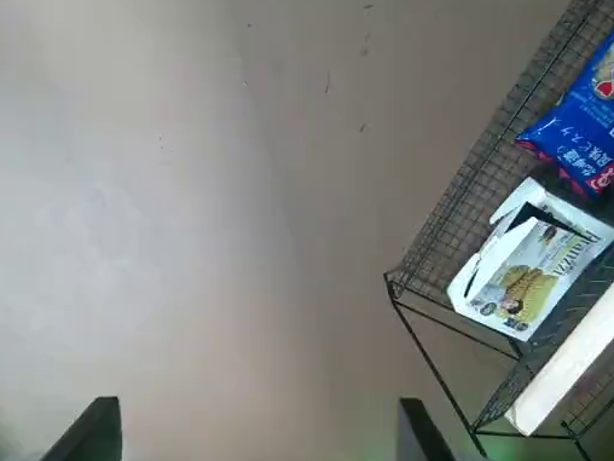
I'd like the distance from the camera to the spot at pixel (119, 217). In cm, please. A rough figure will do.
I'd estimate 55 cm.
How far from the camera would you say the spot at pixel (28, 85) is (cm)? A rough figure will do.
I'd say 50 cm.
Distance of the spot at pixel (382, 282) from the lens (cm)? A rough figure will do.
Close to 57 cm.
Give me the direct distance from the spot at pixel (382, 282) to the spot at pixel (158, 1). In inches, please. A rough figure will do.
Best guess: 15 in.
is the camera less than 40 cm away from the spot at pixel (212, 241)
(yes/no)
no
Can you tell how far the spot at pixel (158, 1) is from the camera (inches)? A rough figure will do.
It's 18 in away.
